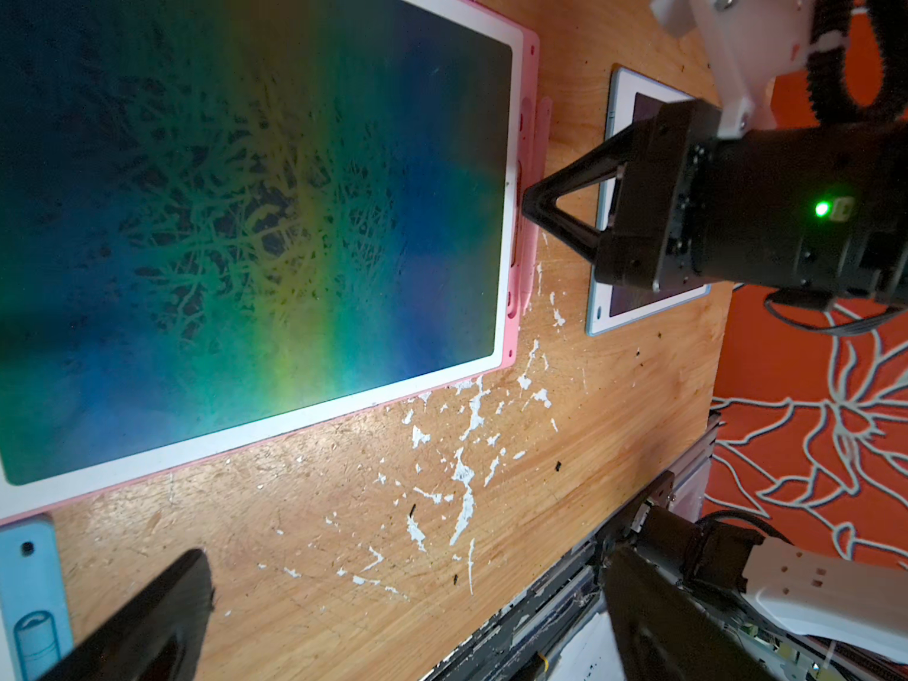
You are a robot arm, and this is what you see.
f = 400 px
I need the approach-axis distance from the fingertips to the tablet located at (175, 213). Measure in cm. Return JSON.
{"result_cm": 8.3}
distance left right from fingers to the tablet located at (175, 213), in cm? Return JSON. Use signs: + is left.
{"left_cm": 8.2}
